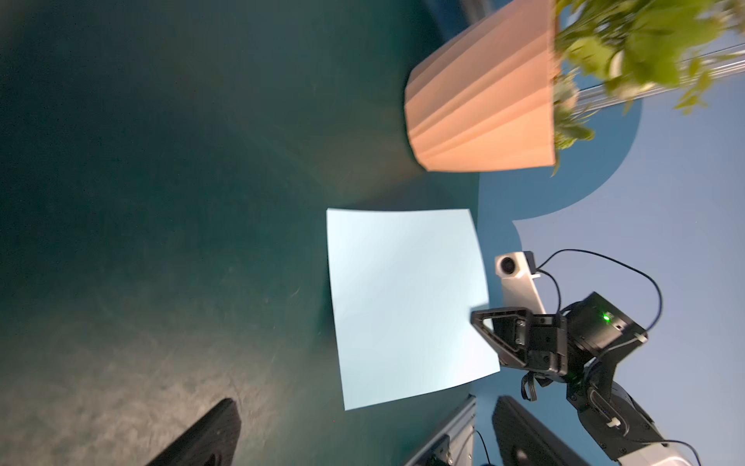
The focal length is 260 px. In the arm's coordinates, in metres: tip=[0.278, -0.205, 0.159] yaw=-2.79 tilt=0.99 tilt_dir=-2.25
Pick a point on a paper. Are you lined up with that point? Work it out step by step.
Paper: pixel (404, 259)
Spot straight below the gripper: (201, 317)
Gap right in the image ≈ 0.190 m
Gap up in the image ≈ 0.028 m
Image right, in the arm's axes = (cos(yaw), sin(yaw)) = (cos(-2.79), sin(-2.79)) = (-0.939, -0.344)
Image up, in the arm's axes = (-sin(yaw), cos(yaw)) = (0.344, -0.939)
Move = gap right * image right + gap up * image up = 0.190 * (-0.939, -0.344) + 0.028 * (0.344, -0.939) = (-0.169, -0.092) m
Target = tip + move = (0.278, -0.205) + (-0.169, -0.092) = (0.109, -0.297) m
Length of the move = sqrt((-0.169)^2 + (-0.092)^2) = 0.192 m
Lined up (within 0.02 m)? 0.192 >= 0.02, so no
